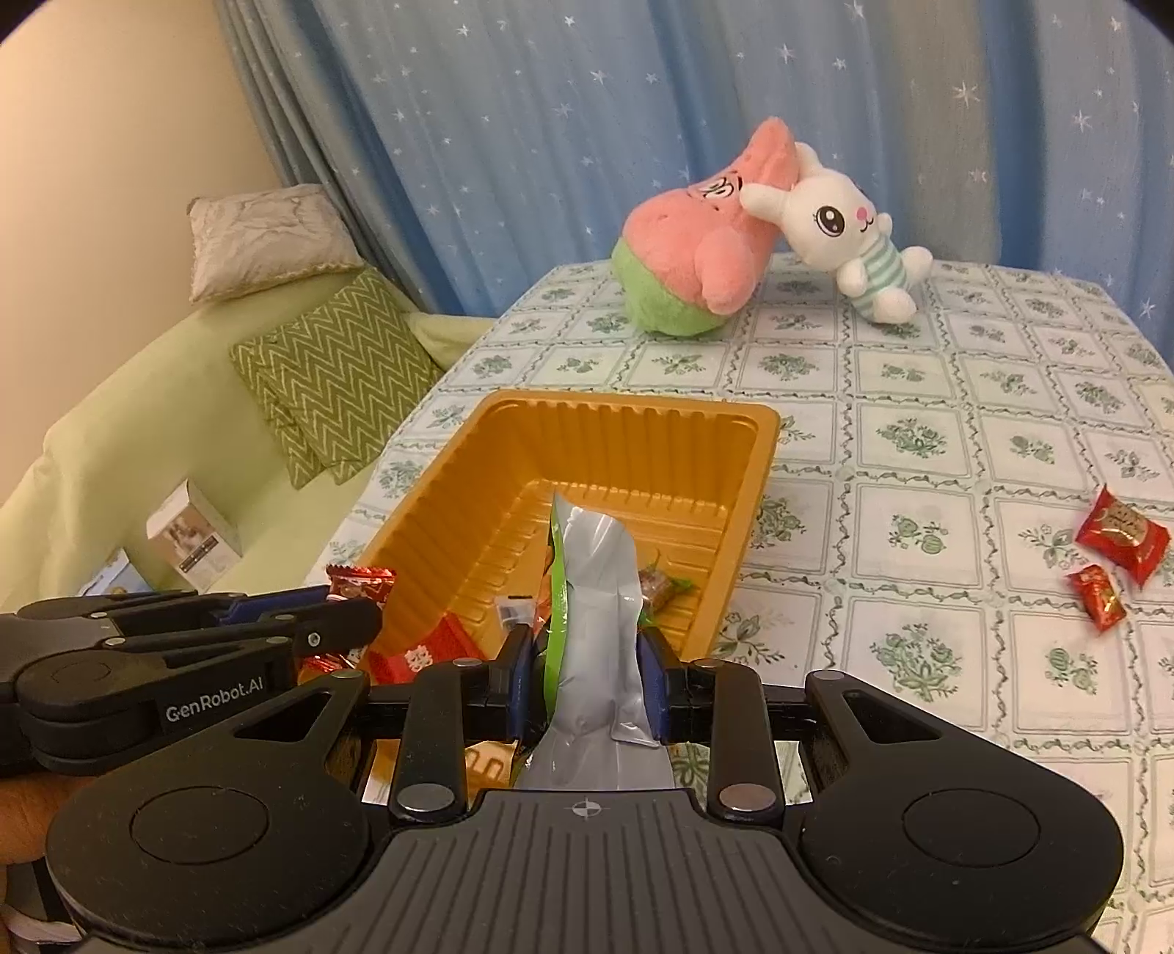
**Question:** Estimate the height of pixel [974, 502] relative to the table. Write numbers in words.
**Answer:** zero centimetres

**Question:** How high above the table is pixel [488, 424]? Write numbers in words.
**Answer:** six centimetres

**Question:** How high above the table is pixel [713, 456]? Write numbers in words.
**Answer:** three centimetres

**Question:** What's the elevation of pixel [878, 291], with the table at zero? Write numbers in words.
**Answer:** four centimetres

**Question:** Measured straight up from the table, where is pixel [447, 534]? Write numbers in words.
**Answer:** three centimetres

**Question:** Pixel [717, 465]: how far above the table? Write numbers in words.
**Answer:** three centimetres

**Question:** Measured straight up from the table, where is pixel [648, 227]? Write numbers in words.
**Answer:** eleven centimetres

